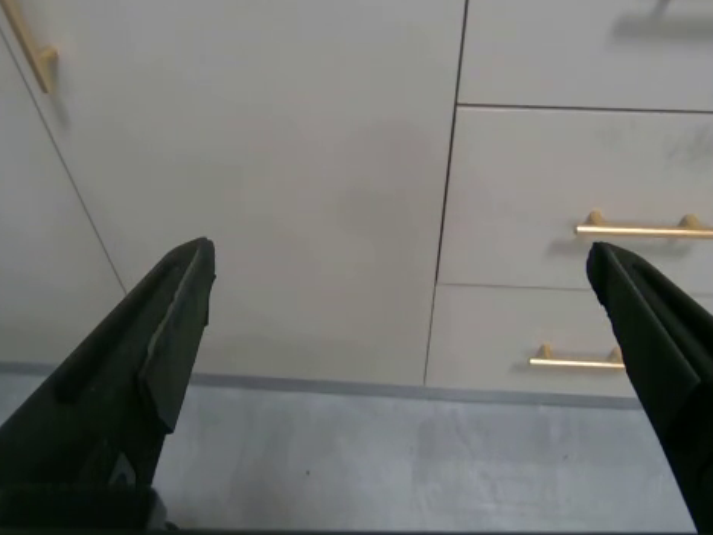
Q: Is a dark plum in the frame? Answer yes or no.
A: No
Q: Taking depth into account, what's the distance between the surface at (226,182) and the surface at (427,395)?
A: 461mm
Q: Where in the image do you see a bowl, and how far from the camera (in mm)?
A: No bowl in view
